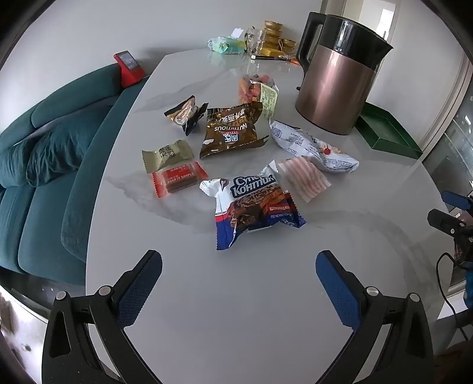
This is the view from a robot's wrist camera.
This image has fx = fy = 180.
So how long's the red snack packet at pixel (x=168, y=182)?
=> 6.2cm
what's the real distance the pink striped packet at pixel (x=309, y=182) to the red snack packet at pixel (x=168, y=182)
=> 16.8cm
